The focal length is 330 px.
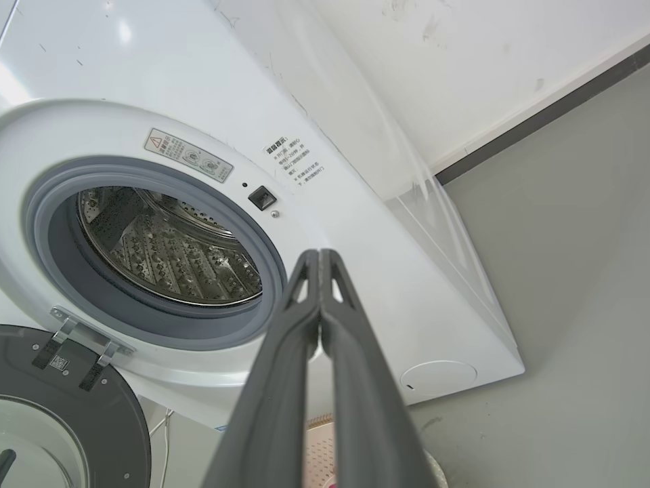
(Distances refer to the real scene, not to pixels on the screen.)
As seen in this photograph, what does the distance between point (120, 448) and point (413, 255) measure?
21.42 inches

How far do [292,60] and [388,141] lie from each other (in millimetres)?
270

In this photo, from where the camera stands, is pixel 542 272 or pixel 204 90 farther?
pixel 542 272

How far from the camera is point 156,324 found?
546 mm

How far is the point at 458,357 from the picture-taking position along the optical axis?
1.585 feet

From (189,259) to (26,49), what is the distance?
1.893 ft

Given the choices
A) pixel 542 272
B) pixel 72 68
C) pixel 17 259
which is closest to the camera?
pixel 72 68

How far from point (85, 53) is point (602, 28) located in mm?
960

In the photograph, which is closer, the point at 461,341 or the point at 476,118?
the point at 461,341

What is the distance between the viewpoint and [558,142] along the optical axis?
2.564 feet

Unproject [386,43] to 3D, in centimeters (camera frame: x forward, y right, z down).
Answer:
(74.8, 14.0, -45.6)

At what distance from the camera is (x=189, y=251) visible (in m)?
0.789

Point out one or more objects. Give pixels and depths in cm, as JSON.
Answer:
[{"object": "open door", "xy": [11, 407], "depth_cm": 43.2}]

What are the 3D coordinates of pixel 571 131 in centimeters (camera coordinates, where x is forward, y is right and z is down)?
(77.4, 57.6, -26.2)

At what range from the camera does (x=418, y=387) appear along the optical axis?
543 millimetres

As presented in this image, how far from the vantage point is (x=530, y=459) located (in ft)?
1.481

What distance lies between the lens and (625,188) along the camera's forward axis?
600 mm

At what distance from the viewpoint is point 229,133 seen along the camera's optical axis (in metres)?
0.282
